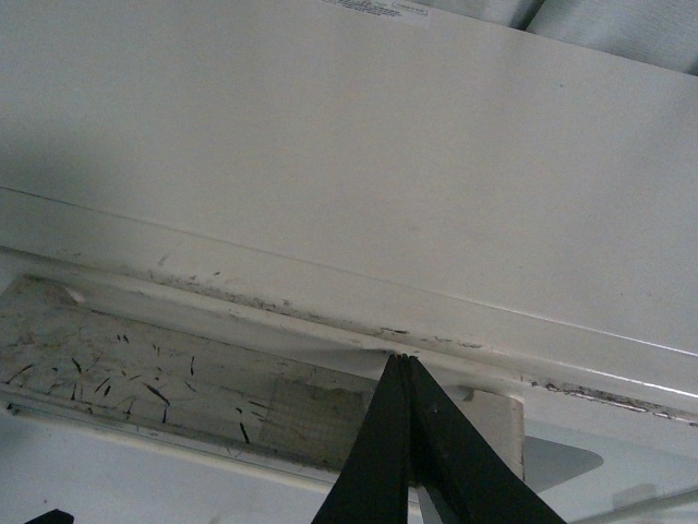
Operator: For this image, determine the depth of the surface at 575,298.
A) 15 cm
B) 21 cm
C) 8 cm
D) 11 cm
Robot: D) 11 cm
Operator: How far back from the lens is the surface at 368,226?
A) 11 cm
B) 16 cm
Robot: A) 11 cm
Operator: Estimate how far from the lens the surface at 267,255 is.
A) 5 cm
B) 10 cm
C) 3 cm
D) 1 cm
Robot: B) 10 cm
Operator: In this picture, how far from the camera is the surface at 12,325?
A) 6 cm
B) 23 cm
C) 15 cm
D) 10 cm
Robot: D) 10 cm
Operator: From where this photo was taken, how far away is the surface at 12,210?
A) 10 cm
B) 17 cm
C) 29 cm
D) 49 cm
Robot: A) 10 cm
